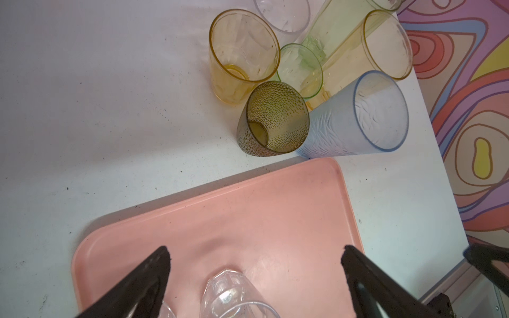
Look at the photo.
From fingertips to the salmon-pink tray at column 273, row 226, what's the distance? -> Roughly 7.3 in.
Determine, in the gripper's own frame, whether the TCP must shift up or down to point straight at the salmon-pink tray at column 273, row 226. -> Down.
